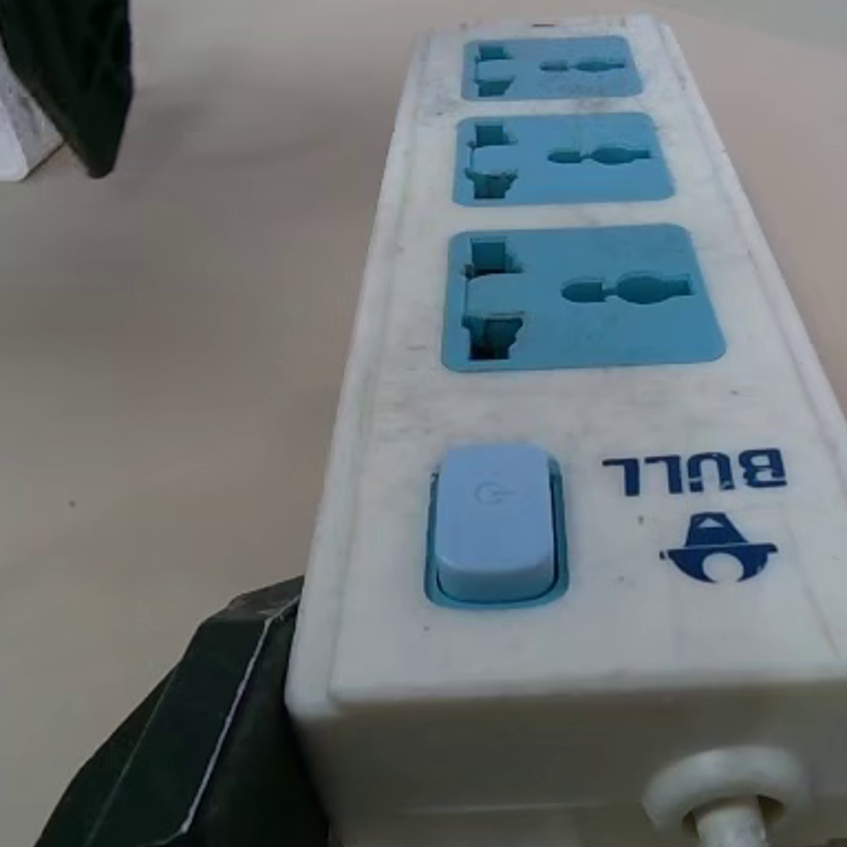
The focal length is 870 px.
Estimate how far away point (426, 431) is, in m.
0.089
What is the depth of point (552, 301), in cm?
10.5
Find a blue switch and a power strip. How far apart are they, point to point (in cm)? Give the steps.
Blue switch: pixel (495, 508), depth: about 7.5 cm
Power strip: pixel (612, 603), depth: about 7.2 cm
Offset across the image: about 1.3 cm
Depth offset = 7.5 - 7.2 = 0.3 cm
Straight-line distance = sqrt(offset across the image^2 + depth offset^2) = sqrt(1.3^2 + 0.3^2) = 1.3 cm
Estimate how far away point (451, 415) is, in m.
0.090
